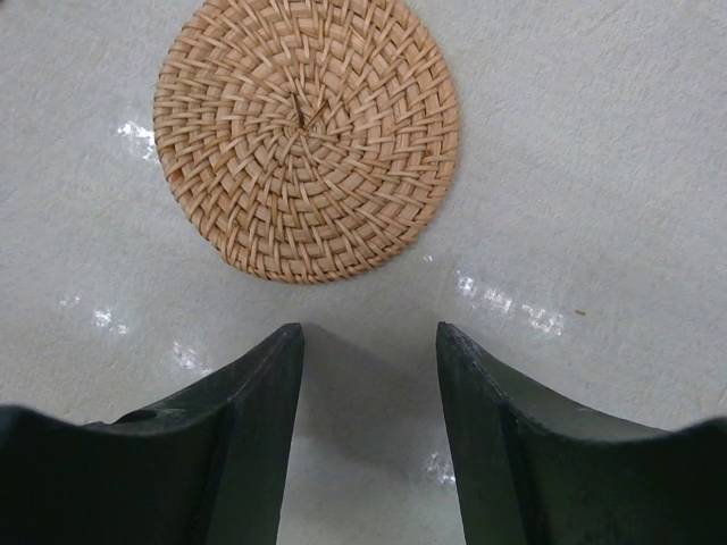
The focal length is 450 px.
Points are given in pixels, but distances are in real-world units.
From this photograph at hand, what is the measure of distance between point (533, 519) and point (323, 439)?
100mm

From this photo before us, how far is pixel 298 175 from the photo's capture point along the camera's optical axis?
0.146 m

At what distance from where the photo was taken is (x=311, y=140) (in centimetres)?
14.4

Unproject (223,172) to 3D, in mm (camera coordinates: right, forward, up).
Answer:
(-49, 145, 35)

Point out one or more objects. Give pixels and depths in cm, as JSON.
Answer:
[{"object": "woven orange-tan round coaster", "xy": [307, 136], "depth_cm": 14.3}, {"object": "bench", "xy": [591, 170], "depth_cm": 14.7}]

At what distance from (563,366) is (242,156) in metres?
0.129

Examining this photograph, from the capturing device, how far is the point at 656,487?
0.040 metres

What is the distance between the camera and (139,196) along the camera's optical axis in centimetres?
15.0

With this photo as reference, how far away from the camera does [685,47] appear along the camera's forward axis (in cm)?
14.3

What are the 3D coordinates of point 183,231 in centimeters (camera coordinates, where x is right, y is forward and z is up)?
(-6.4, 15.1, 1.6)

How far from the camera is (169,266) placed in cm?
15.2

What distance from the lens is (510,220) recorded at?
14.9 centimetres

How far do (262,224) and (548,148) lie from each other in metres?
0.097

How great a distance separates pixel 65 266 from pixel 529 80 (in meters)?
0.168

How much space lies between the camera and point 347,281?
15.1cm
